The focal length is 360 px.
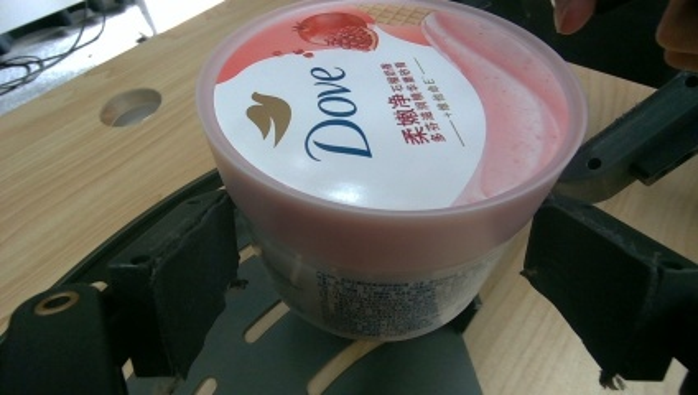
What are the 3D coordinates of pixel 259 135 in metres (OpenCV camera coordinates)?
(-0.017, -0.012, 0.069)

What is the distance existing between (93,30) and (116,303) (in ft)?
6.819

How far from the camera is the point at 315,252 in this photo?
70mm

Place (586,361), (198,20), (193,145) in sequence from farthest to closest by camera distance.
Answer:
(198,20)
(193,145)
(586,361)

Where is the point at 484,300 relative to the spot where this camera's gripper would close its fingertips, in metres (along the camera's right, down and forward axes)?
(0.059, 0.045, 0.067)

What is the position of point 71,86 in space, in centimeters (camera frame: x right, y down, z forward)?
(-24.9, -10.0, 31.7)

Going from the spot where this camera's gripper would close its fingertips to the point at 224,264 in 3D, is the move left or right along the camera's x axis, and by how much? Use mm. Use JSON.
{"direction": "left", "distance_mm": 40}

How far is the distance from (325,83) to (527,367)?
0.157 metres

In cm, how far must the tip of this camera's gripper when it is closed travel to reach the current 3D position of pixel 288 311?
9.4

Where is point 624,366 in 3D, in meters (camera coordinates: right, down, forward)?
(0.048, 0.029, 0.062)

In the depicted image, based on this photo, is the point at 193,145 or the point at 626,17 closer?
the point at 193,145

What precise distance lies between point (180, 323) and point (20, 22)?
226.6 centimetres

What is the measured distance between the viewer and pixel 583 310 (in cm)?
7.0

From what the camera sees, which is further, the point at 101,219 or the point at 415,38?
the point at 101,219

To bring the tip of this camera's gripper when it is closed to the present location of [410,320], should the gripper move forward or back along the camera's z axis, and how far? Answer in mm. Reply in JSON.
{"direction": "back", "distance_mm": 24}

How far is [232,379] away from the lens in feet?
0.538

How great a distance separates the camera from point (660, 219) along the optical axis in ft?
0.671

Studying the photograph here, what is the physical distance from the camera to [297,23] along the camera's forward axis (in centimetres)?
9.4

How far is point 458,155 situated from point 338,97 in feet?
0.092

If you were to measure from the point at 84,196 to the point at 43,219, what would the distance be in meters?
0.026

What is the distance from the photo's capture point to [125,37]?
157.8 cm

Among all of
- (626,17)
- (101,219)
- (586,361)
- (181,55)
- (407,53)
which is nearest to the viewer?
(407,53)

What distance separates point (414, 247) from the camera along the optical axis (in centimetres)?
6.3

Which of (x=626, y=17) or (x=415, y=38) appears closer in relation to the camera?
(x=415, y=38)

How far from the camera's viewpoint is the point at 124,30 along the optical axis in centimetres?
162.0

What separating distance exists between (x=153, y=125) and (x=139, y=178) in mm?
55

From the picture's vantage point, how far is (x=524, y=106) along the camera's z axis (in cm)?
7.7
